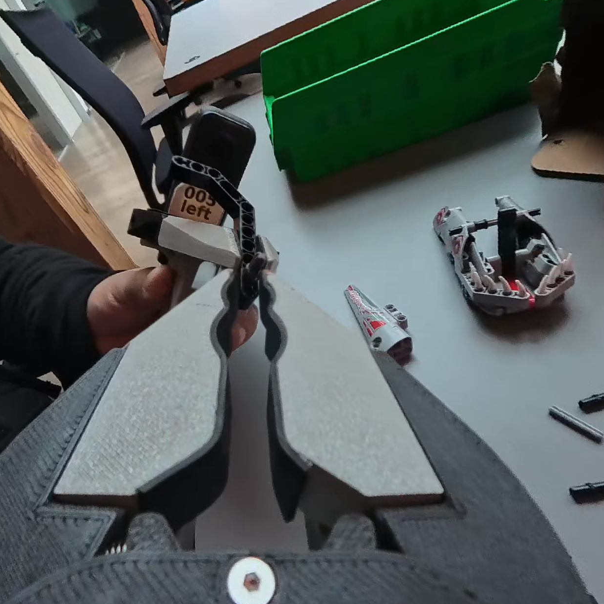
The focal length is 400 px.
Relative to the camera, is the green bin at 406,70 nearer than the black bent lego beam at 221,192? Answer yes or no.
No.

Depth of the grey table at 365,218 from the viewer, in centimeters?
40.0 centimetres.

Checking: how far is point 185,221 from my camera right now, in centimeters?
18.0 centimetres.

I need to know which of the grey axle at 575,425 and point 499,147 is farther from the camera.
Point 499,147.

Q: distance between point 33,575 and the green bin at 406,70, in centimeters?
45.9 centimetres.

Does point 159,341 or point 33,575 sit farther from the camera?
Point 159,341.

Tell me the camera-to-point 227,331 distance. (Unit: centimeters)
11.1 centimetres.

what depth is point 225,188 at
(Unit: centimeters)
17.9 centimetres.

